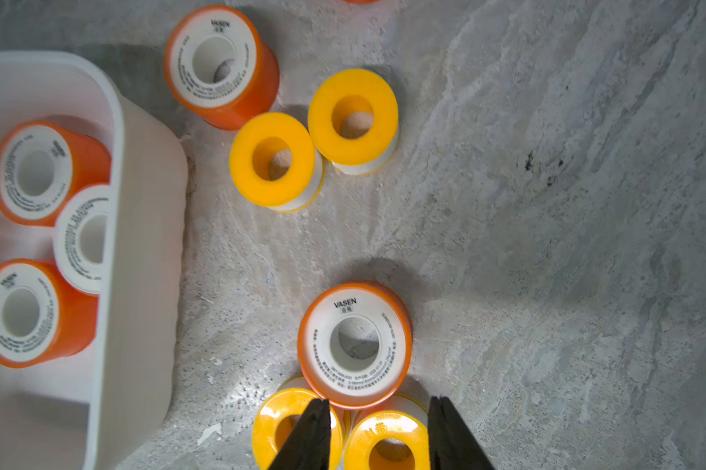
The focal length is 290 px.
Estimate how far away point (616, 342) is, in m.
0.181
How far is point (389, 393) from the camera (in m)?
0.169
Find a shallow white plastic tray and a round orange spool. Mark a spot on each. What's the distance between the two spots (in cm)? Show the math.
Shallow white plastic tray: pixel (45, 424), depth ≈ 21.6 cm
Round orange spool: pixel (220, 63), depth ≈ 21.7 cm
Difference across the image ≈ 27.9 cm
Depth difference = 21.7 − 21.6 = 0.1 cm
Total distance = √(difference across the image² + depth difference²) = √(27.9² + 0.1²) = 27.9 cm
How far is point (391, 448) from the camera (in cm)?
19.1
